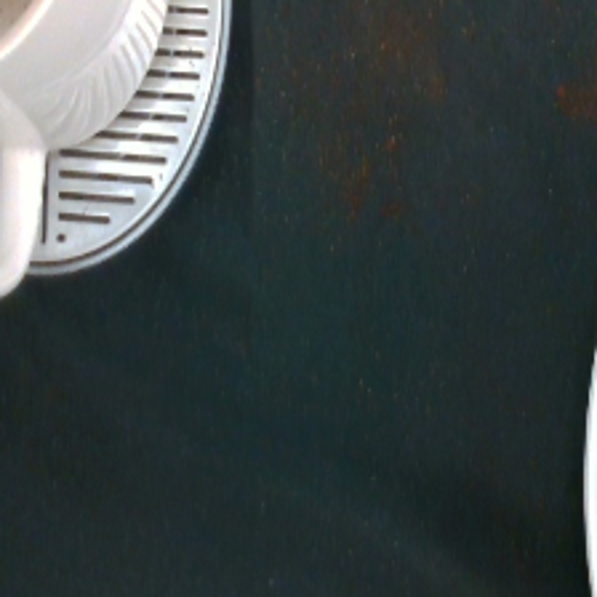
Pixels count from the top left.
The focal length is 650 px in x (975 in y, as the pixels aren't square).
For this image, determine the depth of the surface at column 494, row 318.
0.290 m.
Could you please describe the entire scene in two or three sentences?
A dark surface fills most of the view, with reddish-brown specks and smudges scattered mainly over its upper part. In the upper left, a partly visible white cup with a handle rests on a rounded, light grey tray with parallel slots. The curved edge of a white object is visible at the lower right.
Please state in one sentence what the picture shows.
The picture shows part of a white, ridged cup with a handle on a light grey slotted tray, beside a large dark surface marked with reddish-brown specks.
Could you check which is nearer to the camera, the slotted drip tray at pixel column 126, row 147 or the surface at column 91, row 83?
The surface at column 91, row 83.
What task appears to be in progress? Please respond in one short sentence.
The task appears to involve placing a white cup on a slotted tray or removing it, although the image does not make this certain.
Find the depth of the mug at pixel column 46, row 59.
0.192 m.
